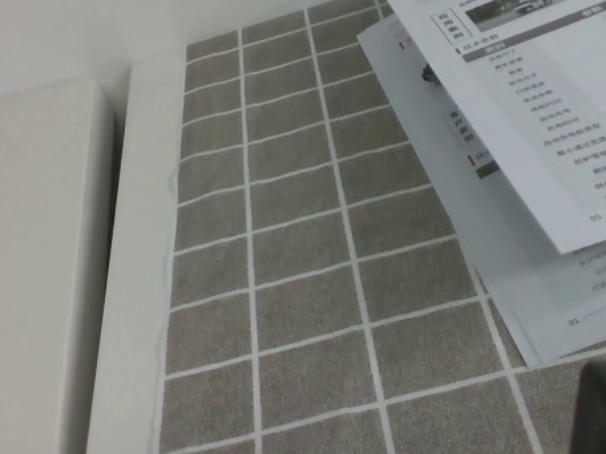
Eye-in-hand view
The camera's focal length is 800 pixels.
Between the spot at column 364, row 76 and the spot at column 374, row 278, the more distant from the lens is the spot at column 364, row 76.
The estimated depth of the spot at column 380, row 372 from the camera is 30.9 cm.
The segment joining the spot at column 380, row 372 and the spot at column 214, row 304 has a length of 8.9 cm.
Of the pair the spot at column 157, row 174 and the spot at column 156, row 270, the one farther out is the spot at column 157, row 174.
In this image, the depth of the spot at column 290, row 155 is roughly 42.9 cm.
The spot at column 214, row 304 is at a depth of 36.1 cm.
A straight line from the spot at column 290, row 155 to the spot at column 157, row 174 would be 7.8 cm long.
